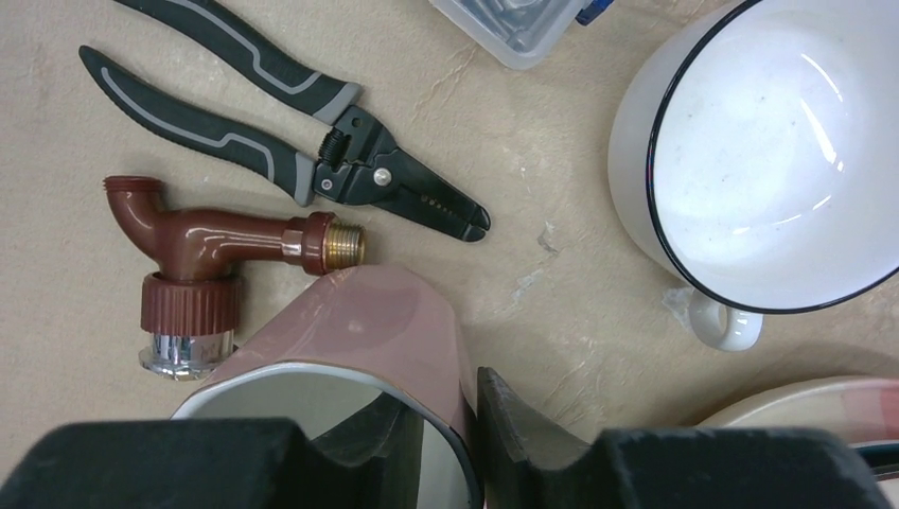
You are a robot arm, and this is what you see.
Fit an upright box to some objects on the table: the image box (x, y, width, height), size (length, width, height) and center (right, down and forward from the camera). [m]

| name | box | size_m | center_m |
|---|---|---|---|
| brown plastic faucet | [104, 176, 261, 204] | [0.106, 0.073, 0.037] | [-0.093, 0.012, 0.197] |

